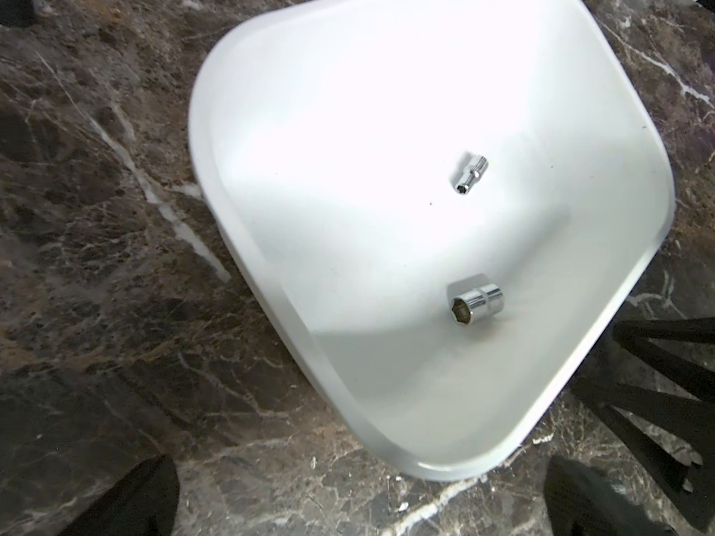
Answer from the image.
**Question:** If you scatter-plot the objects' pixel coordinates on matplotlib's default y-up axes without inverting them, which of the small socket at [468, 172] or the fat socket at [474, 307] is plotted higher?
a: the fat socket
b: the small socket
**Answer:** a

**Question:** If a printer prints this photo starting from its top edge, which of the small socket at [468, 172] or the fat socket at [474, 307] gets printed first?
a: the fat socket
b: the small socket
**Answer:** b

**Question:** If a perception system reported the small socket at [468, 172]'s side relative to the gripper in the camera view with left and right swapped by a bug, which side would it report, left or right?
a: right
b: left
**Answer:** b

